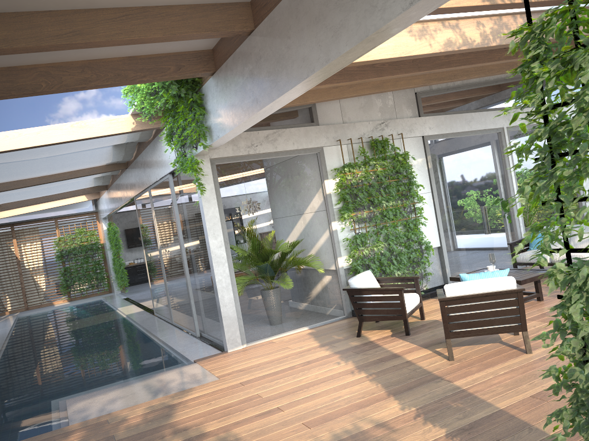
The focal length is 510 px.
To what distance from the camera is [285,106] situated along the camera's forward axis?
23.1 ft

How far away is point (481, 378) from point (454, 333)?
68 cm

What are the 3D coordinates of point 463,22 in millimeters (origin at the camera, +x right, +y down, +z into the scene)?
(2052, -2407, 6178)

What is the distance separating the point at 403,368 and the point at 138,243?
57.4ft

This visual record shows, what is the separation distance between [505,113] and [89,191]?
14.9 metres

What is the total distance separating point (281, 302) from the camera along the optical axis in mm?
7380

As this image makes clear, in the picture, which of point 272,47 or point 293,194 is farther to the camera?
point 293,194

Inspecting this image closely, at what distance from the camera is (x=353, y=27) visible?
10.8 ft

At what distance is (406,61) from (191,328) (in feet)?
17.9

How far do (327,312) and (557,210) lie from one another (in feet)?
18.5

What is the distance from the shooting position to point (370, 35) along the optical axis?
3.15 meters

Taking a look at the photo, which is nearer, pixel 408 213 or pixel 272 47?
pixel 272 47

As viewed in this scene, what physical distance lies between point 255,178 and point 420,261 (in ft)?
9.97

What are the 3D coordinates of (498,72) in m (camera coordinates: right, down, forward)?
(3.54, -2.57, 8.85)

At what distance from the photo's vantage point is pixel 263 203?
736 cm

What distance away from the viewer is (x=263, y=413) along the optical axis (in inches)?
178

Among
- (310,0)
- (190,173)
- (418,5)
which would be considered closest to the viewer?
(418,5)

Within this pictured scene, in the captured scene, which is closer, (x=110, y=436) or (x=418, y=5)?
(x=418, y=5)

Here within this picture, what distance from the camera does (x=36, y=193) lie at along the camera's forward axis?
13719 mm

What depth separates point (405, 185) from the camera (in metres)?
8.28

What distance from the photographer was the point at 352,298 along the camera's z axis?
258 inches

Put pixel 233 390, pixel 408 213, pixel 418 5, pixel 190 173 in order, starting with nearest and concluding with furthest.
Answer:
pixel 418 5 → pixel 233 390 → pixel 190 173 → pixel 408 213

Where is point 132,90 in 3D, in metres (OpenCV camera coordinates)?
(-2.17, -1.74, 6.82)
